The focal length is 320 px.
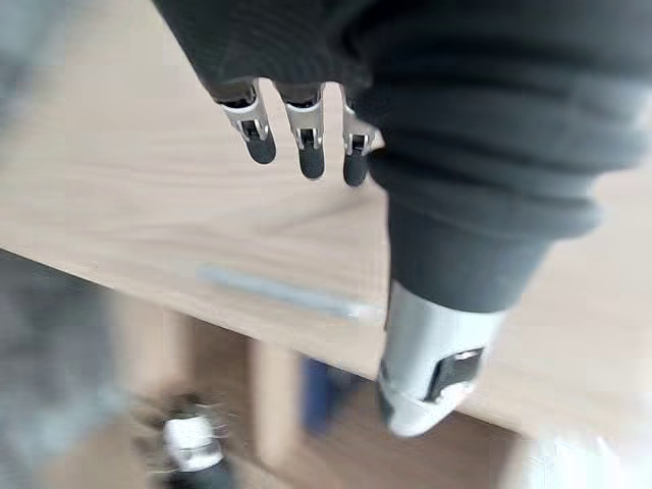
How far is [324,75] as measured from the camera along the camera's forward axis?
7.1 centimetres

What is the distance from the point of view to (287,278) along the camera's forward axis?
15.36 inches

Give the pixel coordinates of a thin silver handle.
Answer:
(275,289)

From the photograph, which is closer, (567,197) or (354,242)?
(567,197)

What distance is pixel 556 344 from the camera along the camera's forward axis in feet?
0.881

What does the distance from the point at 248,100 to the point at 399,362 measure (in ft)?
0.415

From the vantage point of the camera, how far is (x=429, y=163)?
2.24 inches

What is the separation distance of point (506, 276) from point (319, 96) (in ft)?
0.366

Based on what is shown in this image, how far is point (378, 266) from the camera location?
335 millimetres

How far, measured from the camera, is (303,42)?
2.44 inches

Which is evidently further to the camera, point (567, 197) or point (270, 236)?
point (270, 236)

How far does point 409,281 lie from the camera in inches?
3.37

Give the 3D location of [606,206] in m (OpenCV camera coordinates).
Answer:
(0.204, -0.043, 0.242)

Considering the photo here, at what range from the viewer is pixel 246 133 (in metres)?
0.171

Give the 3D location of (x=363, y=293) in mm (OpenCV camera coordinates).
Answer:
(32, 33, 348)

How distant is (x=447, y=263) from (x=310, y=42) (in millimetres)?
53

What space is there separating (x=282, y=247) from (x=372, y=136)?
249mm

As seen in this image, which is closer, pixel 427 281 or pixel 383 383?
pixel 427 281
